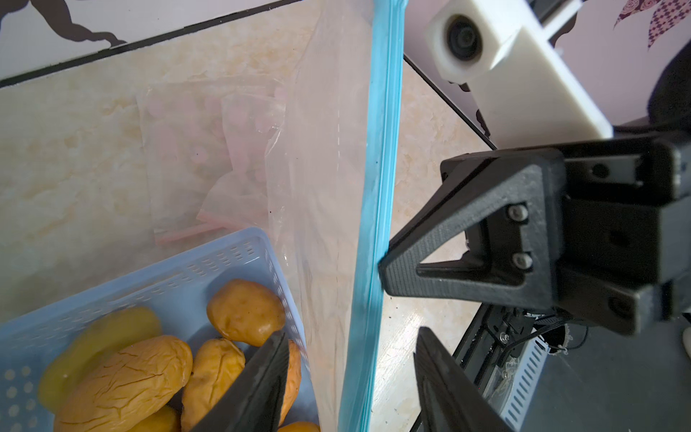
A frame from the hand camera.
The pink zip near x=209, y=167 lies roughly 364 mm from the fingertips.
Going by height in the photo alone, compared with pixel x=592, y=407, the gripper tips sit higher.
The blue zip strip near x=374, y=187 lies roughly 62 mm from the fingertips.
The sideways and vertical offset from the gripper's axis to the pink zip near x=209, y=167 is 213 mm to the left and 28 mm down.
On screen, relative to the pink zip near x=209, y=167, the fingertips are lower.
